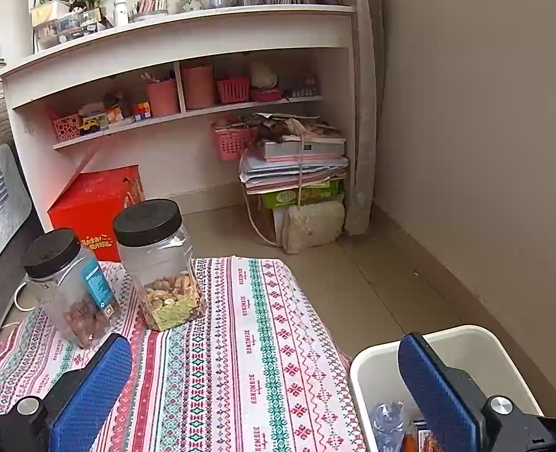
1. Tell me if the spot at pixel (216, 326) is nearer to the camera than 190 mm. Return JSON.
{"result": false}
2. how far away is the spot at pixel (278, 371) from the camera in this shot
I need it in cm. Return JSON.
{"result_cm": 36.9}
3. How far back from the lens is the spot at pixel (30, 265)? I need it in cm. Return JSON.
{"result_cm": 33.8}
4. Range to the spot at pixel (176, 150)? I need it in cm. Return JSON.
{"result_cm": 124.1}
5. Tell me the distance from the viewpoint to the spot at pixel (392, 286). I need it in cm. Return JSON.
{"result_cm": 87.6}
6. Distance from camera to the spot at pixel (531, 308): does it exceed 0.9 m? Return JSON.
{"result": false}
